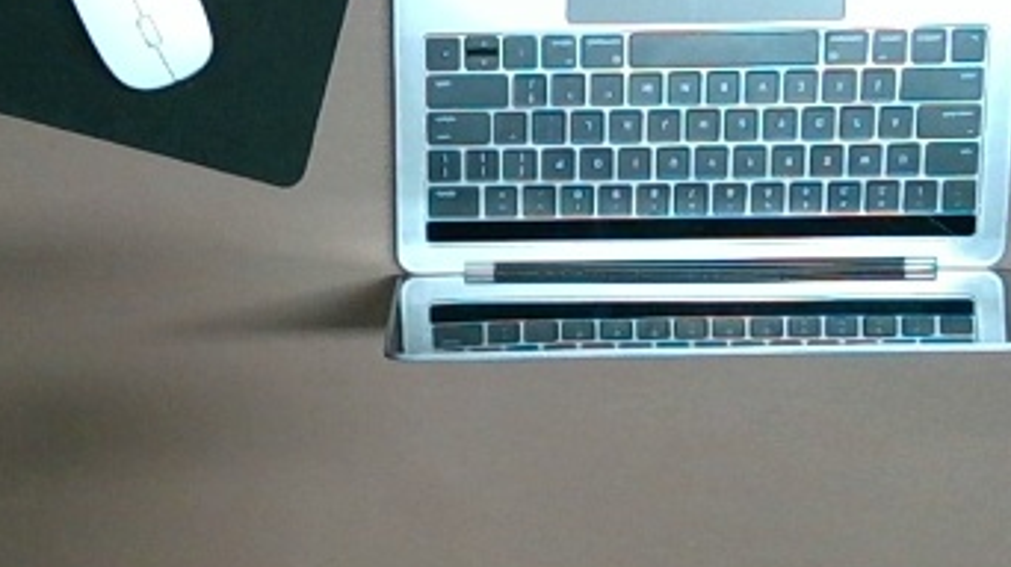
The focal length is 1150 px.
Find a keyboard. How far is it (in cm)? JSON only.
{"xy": [784, 131], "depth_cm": 56.0}
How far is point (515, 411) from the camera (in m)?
0.594
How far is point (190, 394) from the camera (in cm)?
60.0
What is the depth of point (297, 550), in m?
0.611
